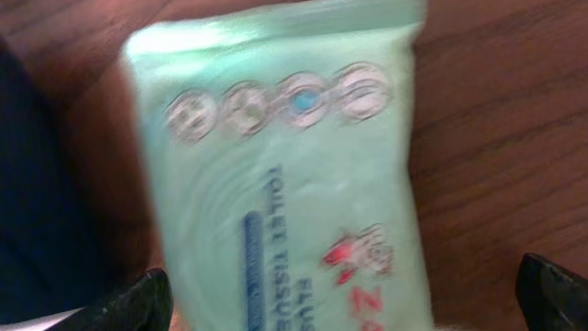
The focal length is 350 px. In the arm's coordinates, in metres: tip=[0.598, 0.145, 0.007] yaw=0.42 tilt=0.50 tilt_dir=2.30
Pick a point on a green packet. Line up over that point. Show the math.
Green packet: pixel (271, 87)
Spot straight below the gripper: (339, 286)
Gap right in the picture ~ -0.021 m
Gap up in the picture ~ 0.060 m
Picture right, in the arm's axes = (cos(yaw), sin(yaw)) = (cos(0.42), sin(0.42)) = (0.913, 0.408)
Picture up, in the arm's axes = (-sin(yaw), cos(yaw)) = (-0.408, 0.913)
Move = gap right * picture right + gap up * picture up = -0.021 * (0.913, 0.408) + 0.060 * (-0.408, 0.913) = (-0.044, 0.046) m
Target = tip + move = (0.598, 0.145) + (-0.044, 0.046) = (0.554, 0.191) m
Length of the move = sqrt((-0.044)**2 + 0.046**2) = 0.064 m
Lined up already (within 0.02 m)? 0.064 >= 0.02, so no
